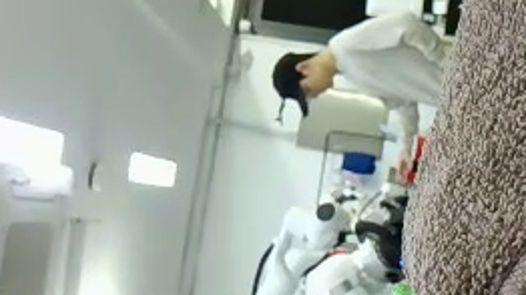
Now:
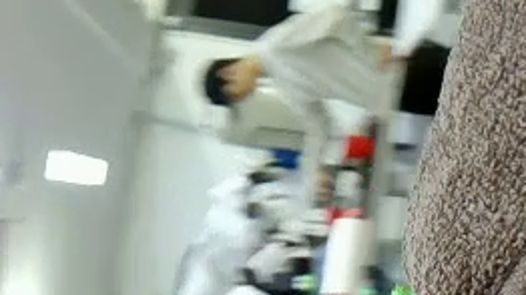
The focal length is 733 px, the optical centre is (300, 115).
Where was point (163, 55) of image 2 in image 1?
[238, 59]
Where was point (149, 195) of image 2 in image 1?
[223, 198]
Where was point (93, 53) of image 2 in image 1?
[167, 56]
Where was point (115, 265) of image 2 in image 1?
[189, 267]
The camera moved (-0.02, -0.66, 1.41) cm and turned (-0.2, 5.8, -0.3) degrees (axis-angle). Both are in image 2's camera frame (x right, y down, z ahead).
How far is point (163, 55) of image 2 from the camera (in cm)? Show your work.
In image 1: (238, 59)
Lens distortion: small
Corrected for the turn = (238, 59) rotated by (0.2, -5.8, 0.3) degrees = (163, 55)
Disparity in x = 163 - 163 = 0 px, too small to triangulate
Depth by eye ≈ 611.8 cm
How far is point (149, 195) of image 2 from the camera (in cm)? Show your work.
In image 1: (223, 198)
Lens distortion: small
Corrected for the turn = (223, 198) rotated by (0.2, -5.8, 0.3) degrees = (147, 196)
Disparity in x = 147 - 149 = -2 px, too small to triangulate
Depth by eye ≈ 591.8 cm
